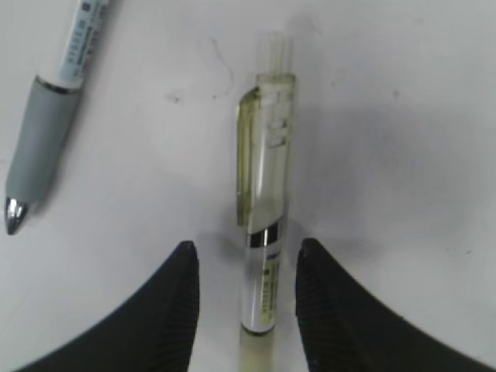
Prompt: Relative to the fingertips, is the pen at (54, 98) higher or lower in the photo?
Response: The pen at (54, 98) is higher in the photo.

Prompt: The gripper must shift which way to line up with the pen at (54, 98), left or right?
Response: Going by the photo, left.

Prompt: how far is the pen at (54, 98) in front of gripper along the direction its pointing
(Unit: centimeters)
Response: Estimated 0.6 cm.

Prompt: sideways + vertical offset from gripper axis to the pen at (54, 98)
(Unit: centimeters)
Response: It's 5.2 cm to the left and 4.8 cm up in the gripper's frame.

